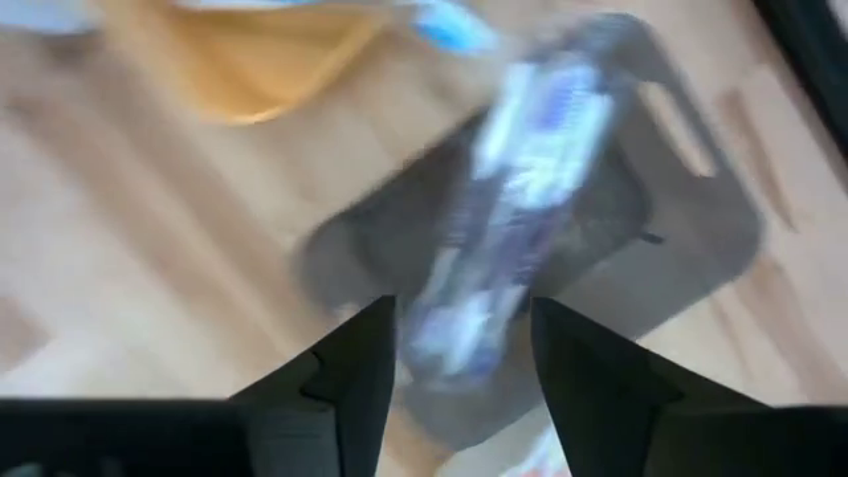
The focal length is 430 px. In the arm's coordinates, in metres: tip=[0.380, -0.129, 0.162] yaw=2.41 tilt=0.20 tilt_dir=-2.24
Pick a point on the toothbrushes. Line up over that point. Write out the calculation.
Toothbrushes: at (510, 232)
Going straight down, the gripper lands at: (448, 239)
Offset right in the image ≈ 0.029 m
Offset up in the image ≈ 0.006 m
Image right, in the arm's axes = (cos(yaw), sin(yaw)) = (cos(2.41), sin(2.41)) = (-0.744, 0.668)
Image up, in the arm's axes = (-sin(yaw), cos(yaw)) = (-0.668, -0.744)
Move = offset right × image right + offset up × image up = 0.029 × (-0.744, 0.668) + 0.006 × (-0.668, -0.744) = (-0.026, 0.015) m
New position = tip + move = (0.380, -0.129) + (-0.026, 0.015) = (0.354, -0.114) m
Length of the move = √((-0.026)² + 0.015²) = 0.030 m
Lined up already (within 0.02 m)? 0.030 ≥ 0.02, so no
